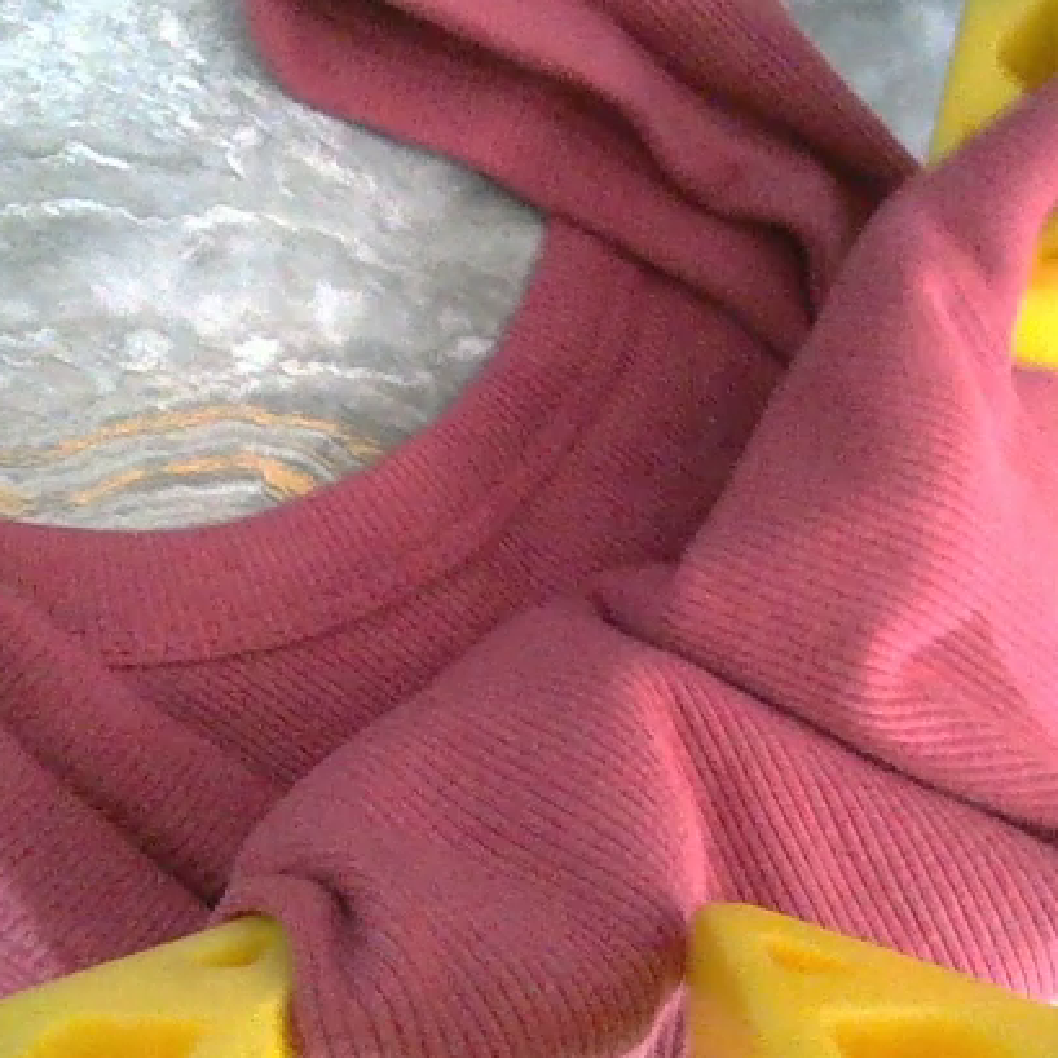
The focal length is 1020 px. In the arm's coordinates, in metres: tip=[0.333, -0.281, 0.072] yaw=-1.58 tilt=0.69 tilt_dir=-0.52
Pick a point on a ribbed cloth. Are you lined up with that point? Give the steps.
Ribbed cloth: pixel (774, 598)
Going straight down, the gripper lands at: (515, 962)
Offset right in the picture ≈ 0.030 m
Offset up in the picture ≈ 0.035 m
Picture right, in the arm's axes = (cos(yaw), sin(yaw)) = (cos(-1.58), sin(-1.58)) = (-0.009, -1.000)
Picture up, in the arm's axes = (-sin(yaw), cos(yaw)) = (1.000, -0.009)
Move = offset right * picture right + offset up * picture up = 0.030 * (-0.009, -1.000) + 0.035 * (1.000, -0.009) = (0.035, -0.030) m
Goal = tip + move = (0.333, -0.281) + (0.035, -0.030) = (0.368, -0.311) m
Length of the move = sqrt(0.035^2 + (-0.030)^2) = 0.046 m
Lined up (within 0.02 m)? 0.046 >= 0.02, so no
